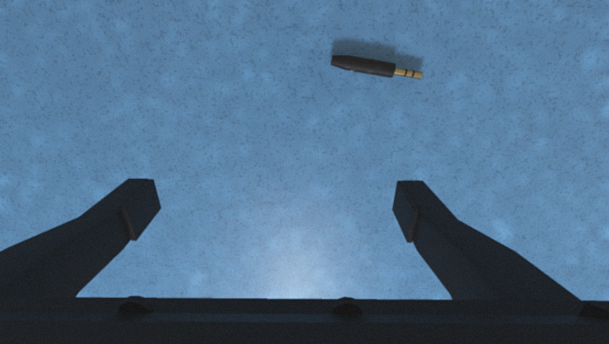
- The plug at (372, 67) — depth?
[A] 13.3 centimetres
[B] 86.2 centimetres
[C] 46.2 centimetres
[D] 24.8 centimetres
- A
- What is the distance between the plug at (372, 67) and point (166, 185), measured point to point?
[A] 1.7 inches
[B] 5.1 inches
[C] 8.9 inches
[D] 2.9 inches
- B
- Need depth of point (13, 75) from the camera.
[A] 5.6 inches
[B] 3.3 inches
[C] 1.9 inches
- A
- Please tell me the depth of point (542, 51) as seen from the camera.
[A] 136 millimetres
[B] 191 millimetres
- A
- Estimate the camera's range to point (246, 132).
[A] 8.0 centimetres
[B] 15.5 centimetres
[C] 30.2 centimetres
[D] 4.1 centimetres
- B
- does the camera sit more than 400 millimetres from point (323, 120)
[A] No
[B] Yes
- A
